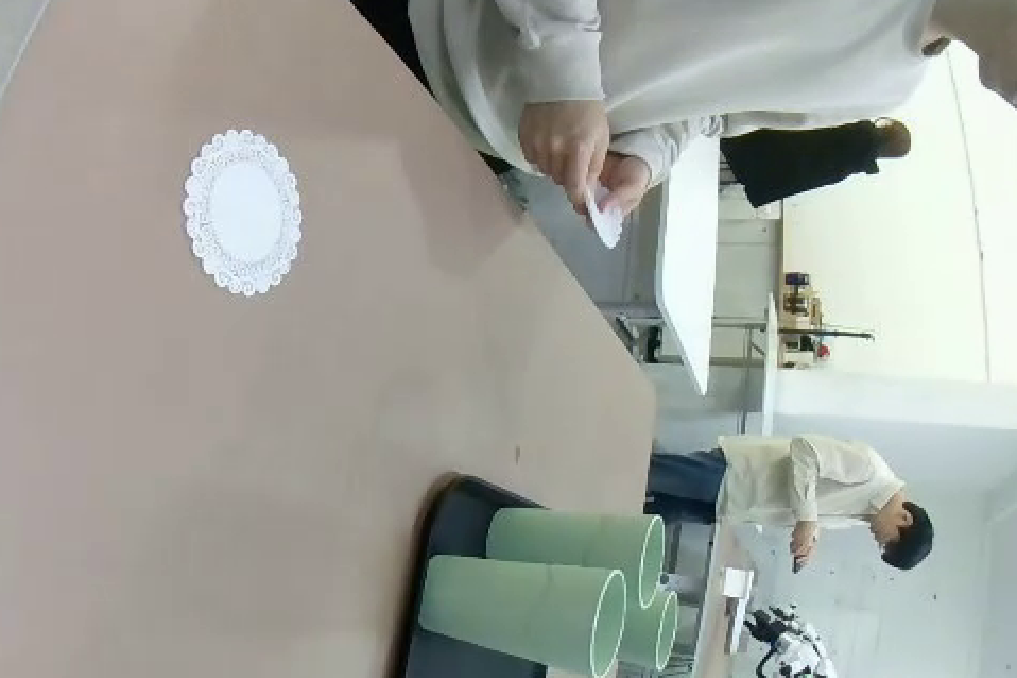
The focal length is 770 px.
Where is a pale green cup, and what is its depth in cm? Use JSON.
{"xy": [557, 615], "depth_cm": 55.5}
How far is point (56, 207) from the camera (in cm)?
31.8
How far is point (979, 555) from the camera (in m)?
4.033
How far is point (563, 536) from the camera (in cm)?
68.1
